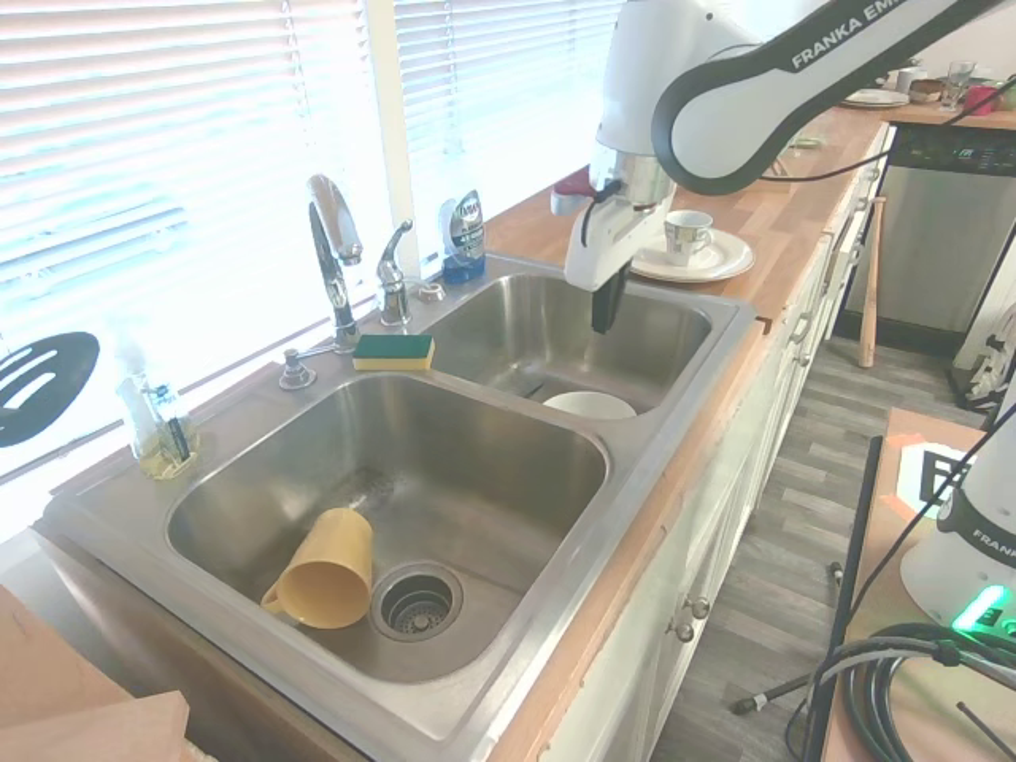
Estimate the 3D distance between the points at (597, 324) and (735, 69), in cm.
33.3
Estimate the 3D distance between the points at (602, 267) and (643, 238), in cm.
11.3
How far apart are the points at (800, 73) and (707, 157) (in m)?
0.081
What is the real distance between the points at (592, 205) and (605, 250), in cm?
4.7
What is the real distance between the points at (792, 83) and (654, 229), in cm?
28.7
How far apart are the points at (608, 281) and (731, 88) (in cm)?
25.9
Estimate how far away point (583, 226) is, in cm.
59.6
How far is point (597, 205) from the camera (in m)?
0.592
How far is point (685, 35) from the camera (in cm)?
54.0
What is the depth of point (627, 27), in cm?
55.0
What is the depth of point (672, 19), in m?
0.532
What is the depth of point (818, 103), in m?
0.452
